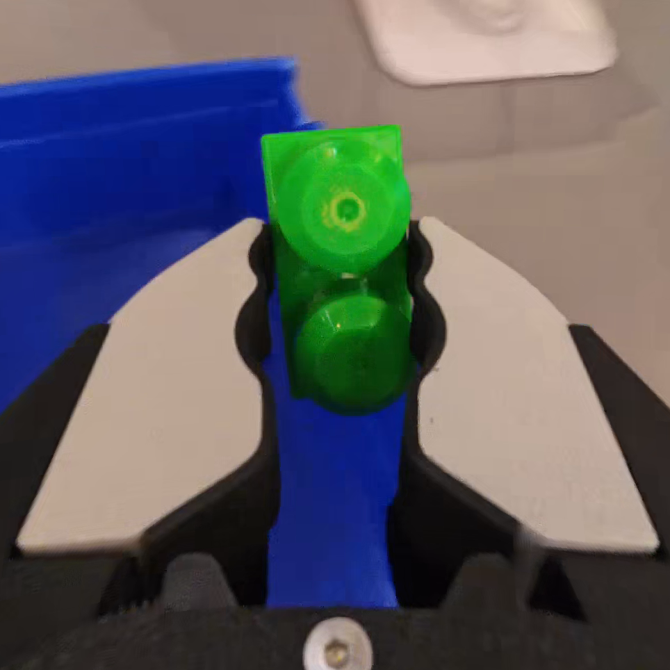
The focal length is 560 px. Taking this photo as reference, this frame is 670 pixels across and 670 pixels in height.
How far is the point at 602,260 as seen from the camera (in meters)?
0.400

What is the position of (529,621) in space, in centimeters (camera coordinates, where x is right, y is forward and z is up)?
(1.8, 5.5, -2.5)

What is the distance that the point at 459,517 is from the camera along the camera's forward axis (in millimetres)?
71

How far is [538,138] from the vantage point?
1.353 feet

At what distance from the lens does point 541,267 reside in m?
0.382

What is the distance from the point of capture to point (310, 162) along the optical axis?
105mm

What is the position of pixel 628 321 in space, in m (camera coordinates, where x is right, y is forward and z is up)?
(0.207, 0.393, 0.015)

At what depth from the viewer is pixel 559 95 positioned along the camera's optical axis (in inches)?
16.99

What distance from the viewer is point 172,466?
0.239ft

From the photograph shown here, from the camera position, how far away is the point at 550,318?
9.4 cm

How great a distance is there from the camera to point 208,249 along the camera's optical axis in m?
0.111

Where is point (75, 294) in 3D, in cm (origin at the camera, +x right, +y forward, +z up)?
(-13.2, 28.6, 2.5)
